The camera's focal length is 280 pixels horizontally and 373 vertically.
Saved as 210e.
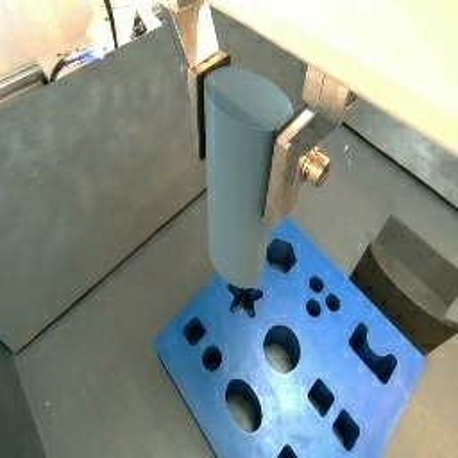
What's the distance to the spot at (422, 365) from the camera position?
About 32.5 cm.
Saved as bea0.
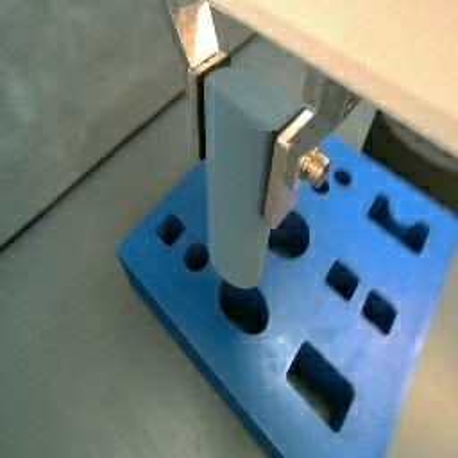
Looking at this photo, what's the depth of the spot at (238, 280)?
About 17.5 cm.
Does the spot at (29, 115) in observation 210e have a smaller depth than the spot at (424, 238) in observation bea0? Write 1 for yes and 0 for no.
0
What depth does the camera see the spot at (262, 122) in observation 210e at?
About 12.4 cm.
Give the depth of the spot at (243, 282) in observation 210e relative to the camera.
About 18.8 cm.
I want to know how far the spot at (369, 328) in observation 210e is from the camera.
About 34.4 cm.
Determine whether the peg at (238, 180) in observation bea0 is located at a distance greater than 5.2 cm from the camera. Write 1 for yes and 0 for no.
1
